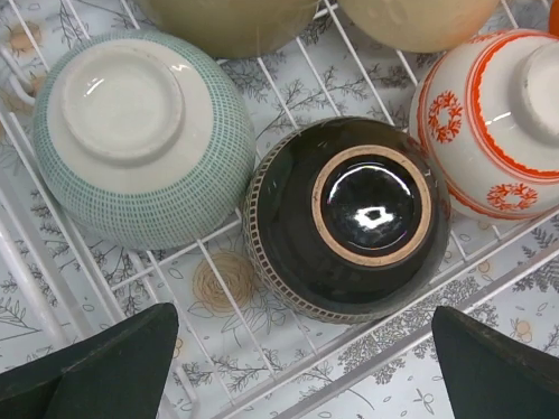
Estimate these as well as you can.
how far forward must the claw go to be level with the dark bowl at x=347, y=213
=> 5.3 centimeters
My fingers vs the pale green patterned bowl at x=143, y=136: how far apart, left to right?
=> Left: 6.8 centimeters
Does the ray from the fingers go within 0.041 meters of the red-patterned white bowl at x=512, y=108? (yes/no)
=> No
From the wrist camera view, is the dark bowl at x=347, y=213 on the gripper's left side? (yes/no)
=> No
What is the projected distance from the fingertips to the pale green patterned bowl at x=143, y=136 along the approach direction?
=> 7.5 centimeters
